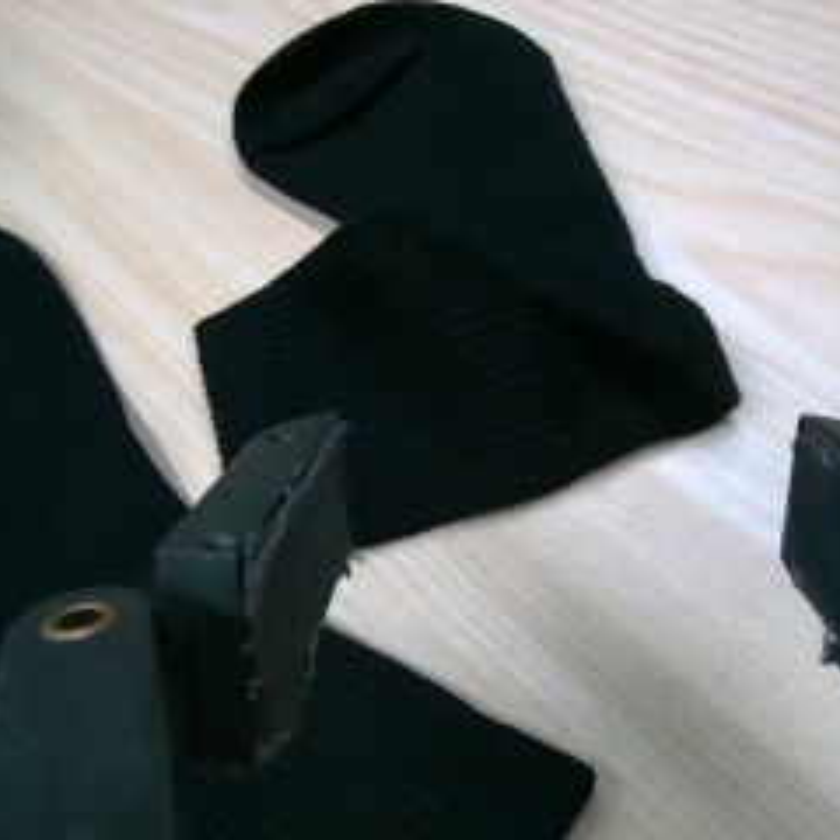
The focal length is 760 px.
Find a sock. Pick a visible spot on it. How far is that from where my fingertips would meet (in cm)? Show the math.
Where the fingertips would meet: pixel (559, 463), depth ~ 11.2 cm
Sock: pixel (404, 120), depth ~ 22.5 cm
Forward = object depth - fingertip depth = 22.5 - 11.2 = 11.3 cm
Right of the fingertips ~ -3.7 cm
Down from the fingertips ~ -9.5 cm
Total distance = sqrt(forward**2 + right**2 + down**2) = sqrt(11.3**2 + (-3.7)**2 + (-9.5)**2) = 15.2 cm
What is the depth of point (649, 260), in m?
0.191
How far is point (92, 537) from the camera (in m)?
0.182
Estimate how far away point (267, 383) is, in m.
0.190
